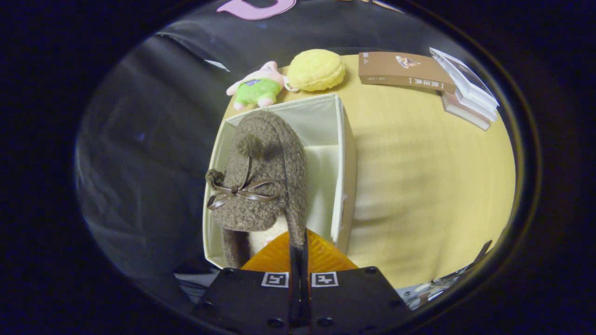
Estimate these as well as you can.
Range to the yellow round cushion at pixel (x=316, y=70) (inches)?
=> Looking through the camera, the yellow round cushion at pixel (x=316, y=70) is about 11.3 in away.
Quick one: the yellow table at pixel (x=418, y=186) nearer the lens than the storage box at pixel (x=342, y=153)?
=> Nope
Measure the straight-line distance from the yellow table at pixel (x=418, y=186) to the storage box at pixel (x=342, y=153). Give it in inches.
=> Between the yellow table at pixel (x=418, y=186) and the storage box at pixel (x=342, y=153), the distance is 8.4 in.
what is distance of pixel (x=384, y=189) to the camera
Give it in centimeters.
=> The distance from the camera to pixel (x=384, y=189) is 26.7 cm.
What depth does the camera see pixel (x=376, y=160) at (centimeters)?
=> Pixel (x=376, y=160) is at a depth of 28.5 cm.
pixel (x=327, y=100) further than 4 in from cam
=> Yep
